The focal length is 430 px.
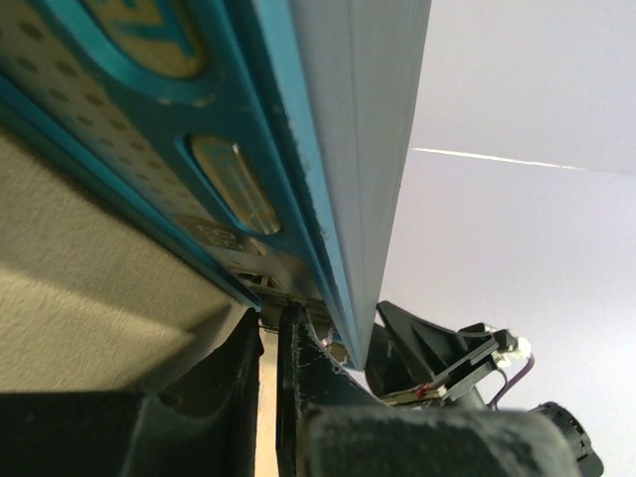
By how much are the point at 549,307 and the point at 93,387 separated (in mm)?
687

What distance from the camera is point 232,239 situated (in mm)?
89

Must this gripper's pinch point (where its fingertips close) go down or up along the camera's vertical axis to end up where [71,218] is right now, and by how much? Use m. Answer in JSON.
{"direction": "up", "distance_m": 0.029}

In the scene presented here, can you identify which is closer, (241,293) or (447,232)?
(241,293)

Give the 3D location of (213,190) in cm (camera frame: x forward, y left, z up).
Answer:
(5.5, 1.4, 0.6)

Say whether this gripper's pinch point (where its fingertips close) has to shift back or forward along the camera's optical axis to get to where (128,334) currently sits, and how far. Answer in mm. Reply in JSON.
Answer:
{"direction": "back", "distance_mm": 55}

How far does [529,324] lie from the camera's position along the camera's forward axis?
0.641 meters

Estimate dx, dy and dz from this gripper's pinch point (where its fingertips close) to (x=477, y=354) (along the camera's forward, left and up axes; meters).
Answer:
(0.256, -0.163, -0.083)

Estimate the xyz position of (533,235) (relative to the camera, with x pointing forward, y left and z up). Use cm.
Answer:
(69.2, -34.2, 0.5)

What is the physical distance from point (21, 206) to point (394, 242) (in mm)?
684

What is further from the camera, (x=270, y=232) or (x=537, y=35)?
(x=537, y=35)

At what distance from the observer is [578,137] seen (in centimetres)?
63.9

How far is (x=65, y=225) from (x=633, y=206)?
82.2 centimetres

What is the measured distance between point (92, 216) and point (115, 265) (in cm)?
1.3

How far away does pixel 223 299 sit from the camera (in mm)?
145

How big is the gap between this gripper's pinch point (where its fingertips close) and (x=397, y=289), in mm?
564

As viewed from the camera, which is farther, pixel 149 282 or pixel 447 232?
pixel 447 232

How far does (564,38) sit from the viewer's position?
0.504 metres

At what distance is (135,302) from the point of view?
9.4cm

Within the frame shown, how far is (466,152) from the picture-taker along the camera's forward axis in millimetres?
737

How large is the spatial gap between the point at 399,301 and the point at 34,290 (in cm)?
64.7

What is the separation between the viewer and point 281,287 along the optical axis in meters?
0.125

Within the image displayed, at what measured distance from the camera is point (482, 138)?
2.279 feet

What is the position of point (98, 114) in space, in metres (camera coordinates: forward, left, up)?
(0.052, 0.027, 0.015)

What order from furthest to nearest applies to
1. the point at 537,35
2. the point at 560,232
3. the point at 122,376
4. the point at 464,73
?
1. the point at 560,232
2. the point at 464,73
3. the point at 537,35
4. the point at 122,376

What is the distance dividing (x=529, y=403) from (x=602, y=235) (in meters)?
0.289

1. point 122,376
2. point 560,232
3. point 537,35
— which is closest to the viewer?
point 122,376
